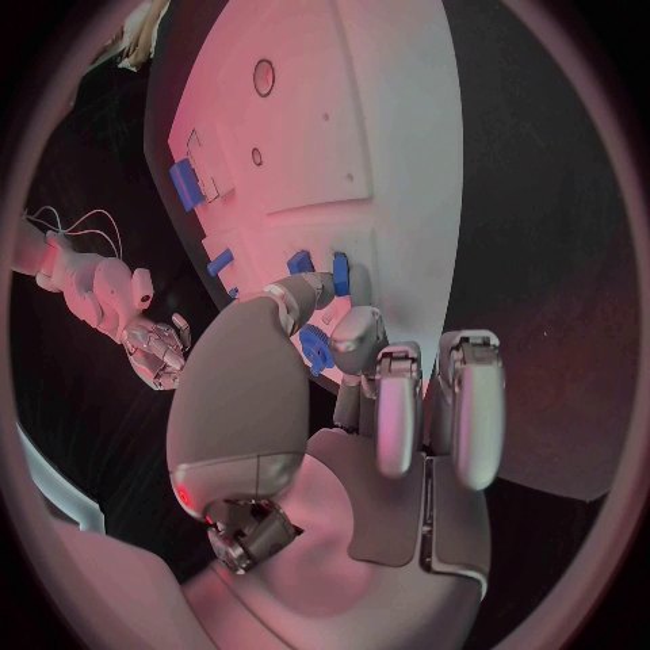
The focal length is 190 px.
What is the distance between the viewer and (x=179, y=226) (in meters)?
0.383

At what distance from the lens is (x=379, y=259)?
0.122m

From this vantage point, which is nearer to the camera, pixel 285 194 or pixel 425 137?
pixel 425 137

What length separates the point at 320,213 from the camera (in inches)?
5.01

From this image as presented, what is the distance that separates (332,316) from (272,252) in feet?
0.277

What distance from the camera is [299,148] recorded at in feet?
0.320

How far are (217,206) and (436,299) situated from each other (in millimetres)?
271

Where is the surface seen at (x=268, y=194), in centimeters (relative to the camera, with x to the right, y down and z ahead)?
(-5.0, -8.9, 13.6)

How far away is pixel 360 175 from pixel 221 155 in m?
0.157

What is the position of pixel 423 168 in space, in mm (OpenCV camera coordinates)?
(50, -66, 75)

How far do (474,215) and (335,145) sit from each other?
85mm

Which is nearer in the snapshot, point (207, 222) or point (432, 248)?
point (432, 248)

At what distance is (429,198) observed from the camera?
0.083 metres

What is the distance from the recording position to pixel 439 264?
0.329 feet

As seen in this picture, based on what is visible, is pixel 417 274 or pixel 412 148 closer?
pixel 412 148

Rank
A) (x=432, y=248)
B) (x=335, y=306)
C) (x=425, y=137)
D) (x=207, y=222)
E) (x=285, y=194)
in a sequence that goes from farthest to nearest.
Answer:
1. (x=207, y=222)
2. (x=335, y=306)
3. (x=285, y=194)
4. (x=432, y=248)
5. (x=425, y=137)

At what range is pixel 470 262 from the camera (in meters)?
0.090

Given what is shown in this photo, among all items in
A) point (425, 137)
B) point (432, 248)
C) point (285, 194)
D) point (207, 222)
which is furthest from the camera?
point (207, 222)

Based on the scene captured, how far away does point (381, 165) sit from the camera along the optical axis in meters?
0.086

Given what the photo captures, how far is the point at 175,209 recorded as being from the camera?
0.339 m

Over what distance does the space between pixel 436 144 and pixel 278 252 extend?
0.509ft

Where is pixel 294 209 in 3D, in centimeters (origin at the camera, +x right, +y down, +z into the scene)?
(-2.7, -7.7, 13.9)
